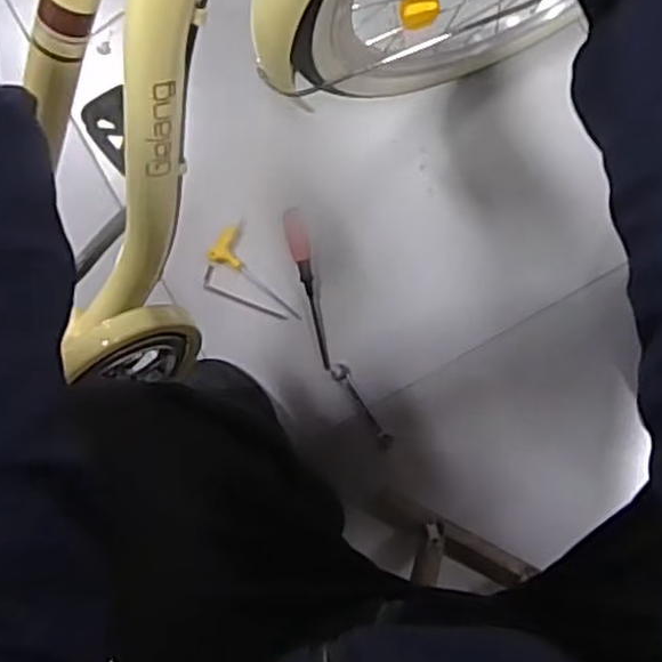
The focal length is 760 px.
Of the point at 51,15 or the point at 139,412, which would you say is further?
the point at 139,412

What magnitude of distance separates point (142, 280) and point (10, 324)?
411 mm

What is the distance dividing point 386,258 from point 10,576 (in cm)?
70.7

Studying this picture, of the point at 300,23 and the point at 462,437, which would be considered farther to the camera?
the point at 462,437

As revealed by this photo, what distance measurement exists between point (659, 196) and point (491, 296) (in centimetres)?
58.2

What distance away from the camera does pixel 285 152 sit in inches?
36.59

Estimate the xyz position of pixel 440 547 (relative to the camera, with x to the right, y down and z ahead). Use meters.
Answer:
(0.130, 0.256, 0.884)

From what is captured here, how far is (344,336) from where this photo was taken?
948mm

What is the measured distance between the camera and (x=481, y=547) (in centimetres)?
88.8

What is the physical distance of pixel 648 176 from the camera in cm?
34.2

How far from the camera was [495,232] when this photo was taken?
91.2 cm

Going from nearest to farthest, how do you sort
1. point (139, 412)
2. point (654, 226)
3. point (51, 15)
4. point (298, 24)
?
point (654, 226)
point (51, 15)
point (139, 412)
point (298, 24)

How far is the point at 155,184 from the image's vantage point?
572 mm

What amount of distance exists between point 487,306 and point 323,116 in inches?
11.91

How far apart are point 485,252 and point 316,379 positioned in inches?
10.26

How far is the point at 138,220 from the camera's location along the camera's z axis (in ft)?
2.030

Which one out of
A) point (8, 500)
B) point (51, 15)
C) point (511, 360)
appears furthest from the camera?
point (511, 360)

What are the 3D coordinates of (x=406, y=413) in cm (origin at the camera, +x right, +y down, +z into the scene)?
(9.4, 10.2, 92.7)

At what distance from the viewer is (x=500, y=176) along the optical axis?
90.3cm

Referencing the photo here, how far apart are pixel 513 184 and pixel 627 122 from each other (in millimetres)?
559

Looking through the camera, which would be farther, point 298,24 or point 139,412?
point 298,24

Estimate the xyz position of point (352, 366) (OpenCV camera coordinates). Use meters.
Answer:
(0.027, 0.045, 0.945)

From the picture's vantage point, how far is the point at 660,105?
1.080 feet
